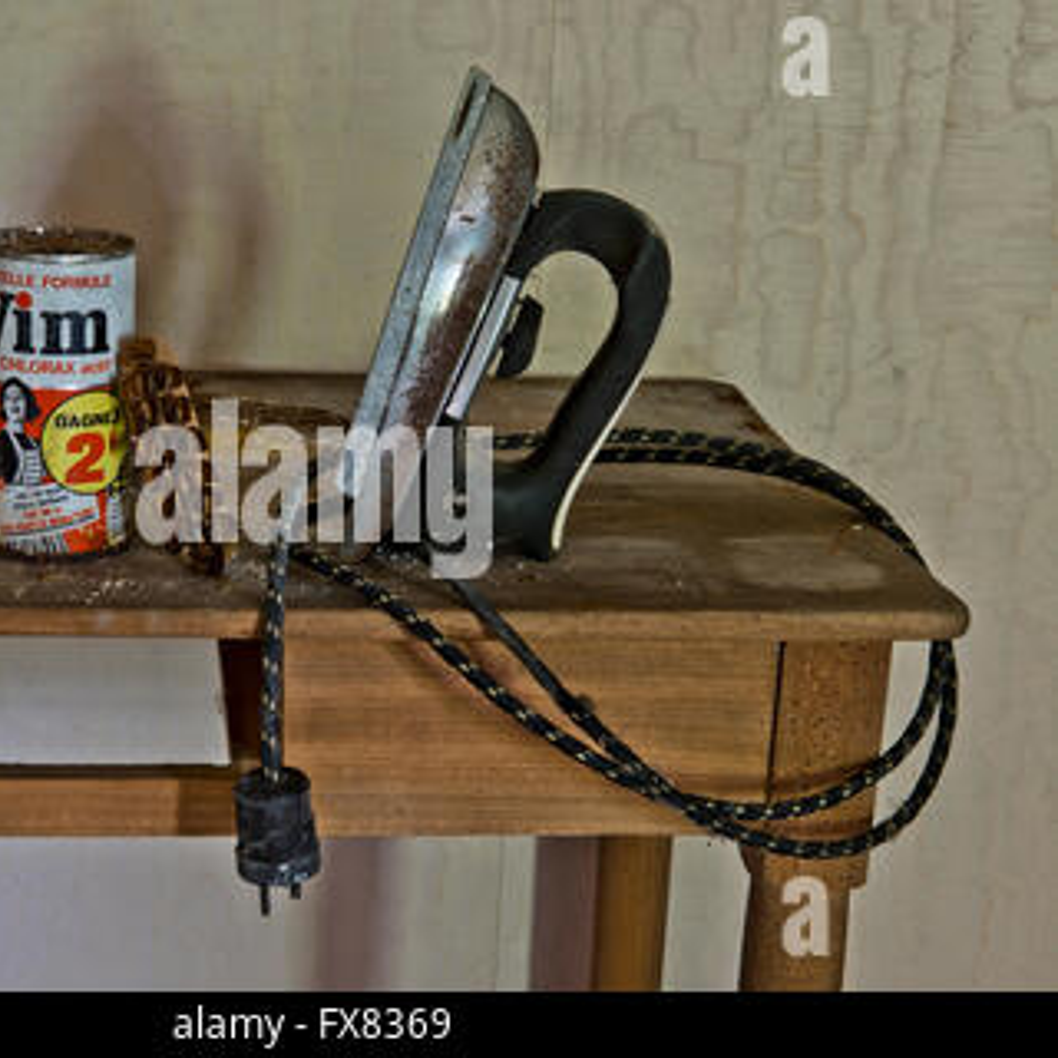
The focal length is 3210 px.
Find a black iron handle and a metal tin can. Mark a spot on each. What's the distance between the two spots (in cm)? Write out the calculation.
Black iron handle: pixel (606, 368), depth ≈ 149.6 cm
Metal tin can: pixel (51, 391), depth ≈ 146.1 cm
Gap in the image plane ≈ 25.6 cm
Depth gap = 149.6 - 146.1 = 3.5 cm
Distance = sqrt(gap in the image plane^2 + depth gap^2) = sqrt(25.6^2 + 3.5^2) = 25.8 cm
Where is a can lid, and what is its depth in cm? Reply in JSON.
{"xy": [54, 243], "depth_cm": 150.7}
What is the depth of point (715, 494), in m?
1.623
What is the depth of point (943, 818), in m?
1.996
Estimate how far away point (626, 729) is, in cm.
147.9
